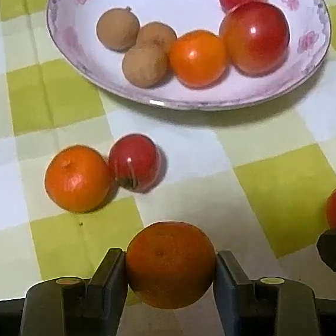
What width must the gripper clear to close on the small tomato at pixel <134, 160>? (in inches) Close to 1.0 in.
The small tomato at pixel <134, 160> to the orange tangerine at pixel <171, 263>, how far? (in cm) My estimate is 8.1 cm.
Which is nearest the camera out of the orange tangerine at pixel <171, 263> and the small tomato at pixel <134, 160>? It looks like the orange tangerine is nearer.
